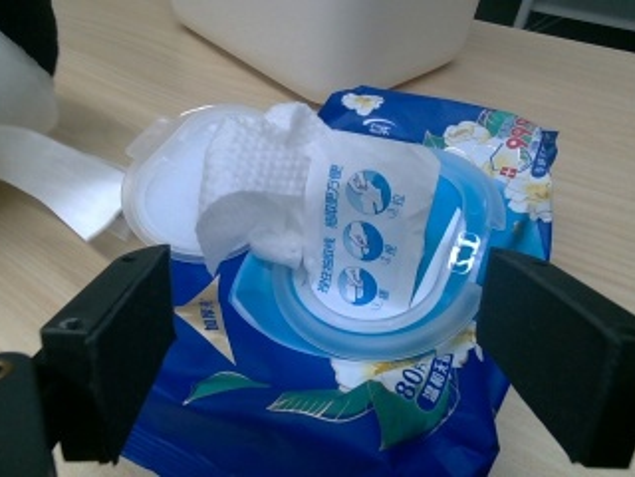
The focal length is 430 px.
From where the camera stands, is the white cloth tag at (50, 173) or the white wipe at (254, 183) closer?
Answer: The white wipe, by the look of it.
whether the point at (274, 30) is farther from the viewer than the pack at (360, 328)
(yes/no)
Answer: yes
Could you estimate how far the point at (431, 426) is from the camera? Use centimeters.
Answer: Maybe 12.1 cm.
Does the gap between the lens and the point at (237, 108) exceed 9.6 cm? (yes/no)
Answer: yes
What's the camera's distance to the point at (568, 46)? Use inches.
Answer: Roughly 16.4 in from the viewpoint.
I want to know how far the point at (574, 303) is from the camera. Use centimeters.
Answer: 7.5 cm, roughly.
